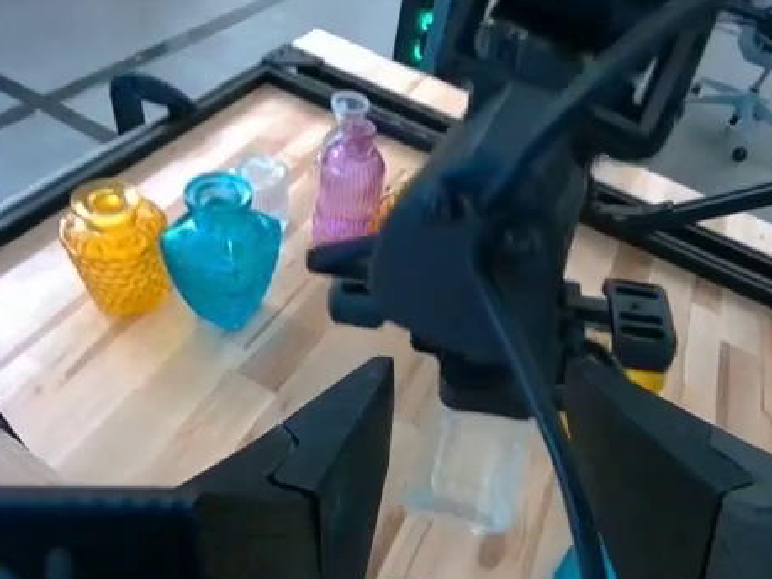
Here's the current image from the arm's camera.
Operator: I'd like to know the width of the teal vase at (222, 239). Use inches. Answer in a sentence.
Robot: The teal vase at (222, 239) is approximately 3.2 in in width.
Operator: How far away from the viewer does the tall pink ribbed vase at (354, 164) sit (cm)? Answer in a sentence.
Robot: The depth of the tall pink ribbed vase at (354, 164) is 49.3 cm.
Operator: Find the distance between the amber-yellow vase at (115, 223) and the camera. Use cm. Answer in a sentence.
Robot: The amber-yellow vase at (115, 223) sits 39.3 cm from the camera.
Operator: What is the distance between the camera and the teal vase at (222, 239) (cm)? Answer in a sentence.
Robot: The camera sees the teal vase at (222, 239) at a depth of 39.2 cm.
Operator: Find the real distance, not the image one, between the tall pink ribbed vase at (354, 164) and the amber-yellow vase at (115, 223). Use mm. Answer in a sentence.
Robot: The real-world distance between the tall pink ribbed vase at (354, 164) and the amber-yellow vase at (115, 223) is approximately 198 mm.
